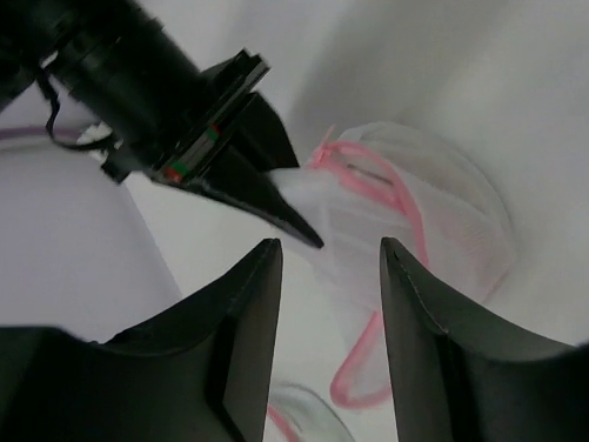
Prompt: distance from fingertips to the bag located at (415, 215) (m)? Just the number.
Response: 0.09

